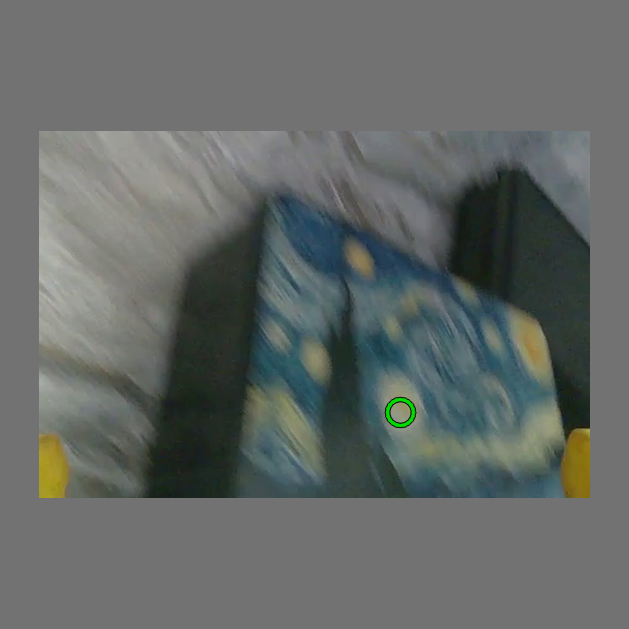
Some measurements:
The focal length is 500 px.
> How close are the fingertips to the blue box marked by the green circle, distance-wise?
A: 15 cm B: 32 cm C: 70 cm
A
